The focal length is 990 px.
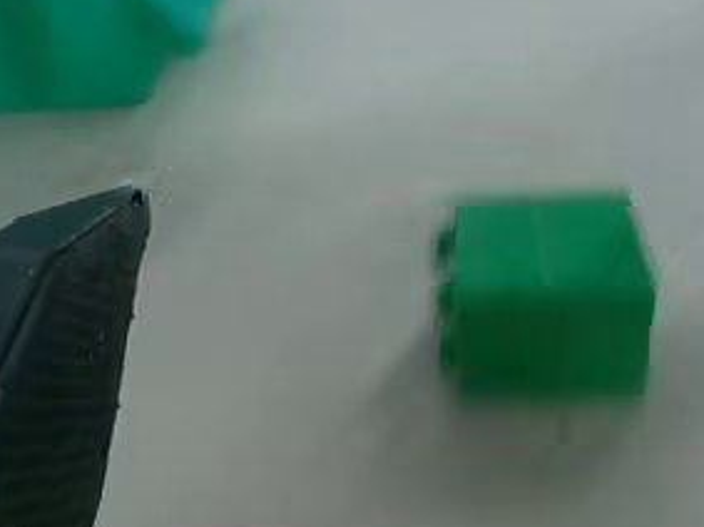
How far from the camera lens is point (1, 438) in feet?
0.214

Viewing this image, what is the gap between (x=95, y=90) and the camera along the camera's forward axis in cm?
31.9

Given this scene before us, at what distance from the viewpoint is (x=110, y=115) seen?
0.317m

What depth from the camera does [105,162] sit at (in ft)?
0.966

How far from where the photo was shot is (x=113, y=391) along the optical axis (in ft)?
0.296

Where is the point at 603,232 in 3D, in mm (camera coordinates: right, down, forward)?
(53, -7, 205)

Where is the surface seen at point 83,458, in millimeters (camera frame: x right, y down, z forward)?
(-22, 16, 81)

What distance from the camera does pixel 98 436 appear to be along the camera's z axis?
85 millimetres

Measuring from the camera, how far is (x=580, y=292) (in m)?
0.191

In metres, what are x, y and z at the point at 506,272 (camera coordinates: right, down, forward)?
(0.031, 0.001, 0.198)

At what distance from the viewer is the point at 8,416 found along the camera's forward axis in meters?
0.066

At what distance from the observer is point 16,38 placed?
1.028 feet
